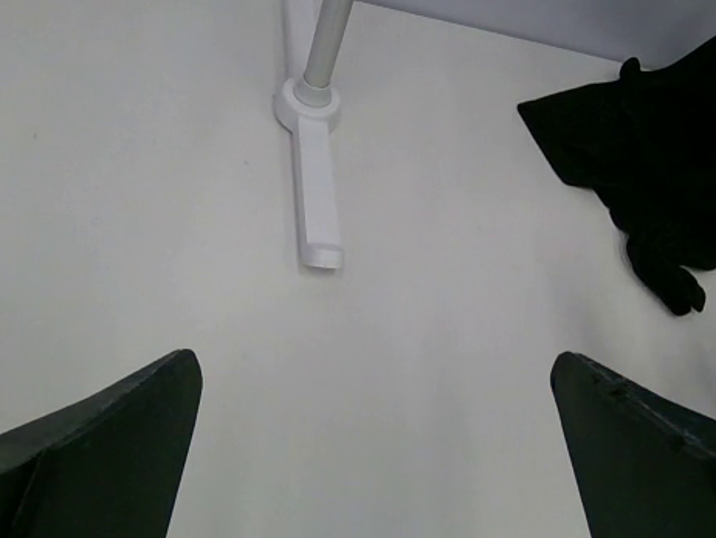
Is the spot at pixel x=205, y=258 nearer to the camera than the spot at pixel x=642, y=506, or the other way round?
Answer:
spot at pixel x=642, y=506
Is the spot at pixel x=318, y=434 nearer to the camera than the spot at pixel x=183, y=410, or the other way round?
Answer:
spot at pixel x=183, y=410
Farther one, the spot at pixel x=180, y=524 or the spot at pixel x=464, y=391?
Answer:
spot at pixel x=464, y=391
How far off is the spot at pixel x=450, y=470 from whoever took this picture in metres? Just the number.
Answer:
0.433
